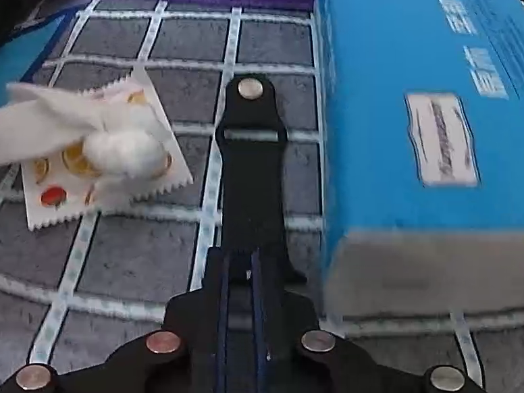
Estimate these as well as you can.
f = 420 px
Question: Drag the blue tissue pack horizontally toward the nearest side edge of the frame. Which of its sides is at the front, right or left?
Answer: Right

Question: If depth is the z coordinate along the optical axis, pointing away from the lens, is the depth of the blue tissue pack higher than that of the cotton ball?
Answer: No

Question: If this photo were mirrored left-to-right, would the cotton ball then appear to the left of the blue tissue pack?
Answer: No

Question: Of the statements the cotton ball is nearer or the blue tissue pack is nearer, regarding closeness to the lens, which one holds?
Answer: The blue tissue pack is nearer

